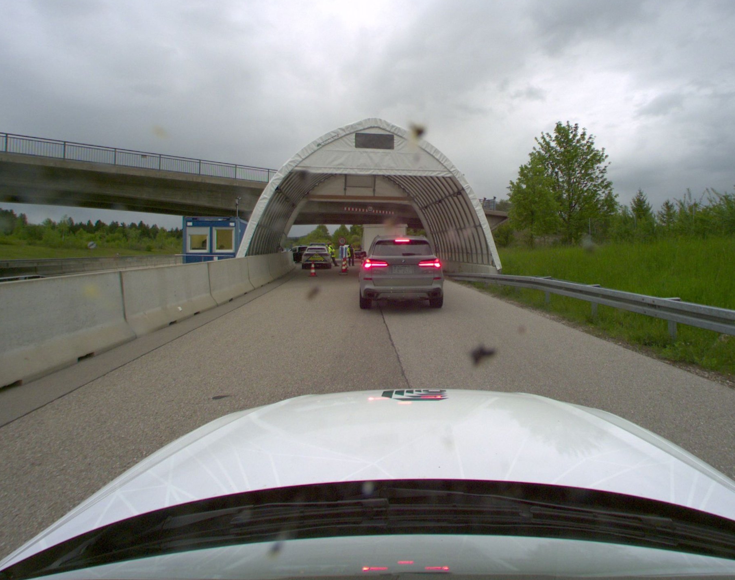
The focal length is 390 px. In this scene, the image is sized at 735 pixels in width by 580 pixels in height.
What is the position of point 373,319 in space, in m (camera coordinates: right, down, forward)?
(0.17, 0.57, 8.27)

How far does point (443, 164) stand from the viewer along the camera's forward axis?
16.0 meters

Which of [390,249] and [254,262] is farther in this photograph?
[254,262]

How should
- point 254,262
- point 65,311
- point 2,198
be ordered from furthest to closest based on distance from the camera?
1. point 2,198
2. point 254,262
3. point 65,311

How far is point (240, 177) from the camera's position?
101 ft

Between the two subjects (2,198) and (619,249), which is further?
(2,198)

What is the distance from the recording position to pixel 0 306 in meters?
5.00

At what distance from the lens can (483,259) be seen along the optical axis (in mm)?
18262

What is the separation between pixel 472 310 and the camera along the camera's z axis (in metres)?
9.00

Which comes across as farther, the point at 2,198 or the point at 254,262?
the point at 2,198

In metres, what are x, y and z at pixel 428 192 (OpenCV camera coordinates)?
(3.58, -5.57, 22.04)

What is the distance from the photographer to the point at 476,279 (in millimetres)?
14167

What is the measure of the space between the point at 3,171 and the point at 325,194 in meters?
19.5

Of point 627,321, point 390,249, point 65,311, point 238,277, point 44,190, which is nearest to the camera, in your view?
point 65,311

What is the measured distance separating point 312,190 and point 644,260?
20.0 metres

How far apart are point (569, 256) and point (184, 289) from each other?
12.3 metres

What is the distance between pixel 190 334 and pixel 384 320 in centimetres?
354

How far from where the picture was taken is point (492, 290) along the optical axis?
12.5m

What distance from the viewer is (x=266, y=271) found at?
667 inches

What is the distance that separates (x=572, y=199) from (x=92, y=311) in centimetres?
3015

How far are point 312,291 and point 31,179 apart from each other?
24564 mm

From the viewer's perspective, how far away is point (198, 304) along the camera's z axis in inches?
386

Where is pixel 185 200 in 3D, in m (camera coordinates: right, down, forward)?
(-13.58, -6.77, 30.90)
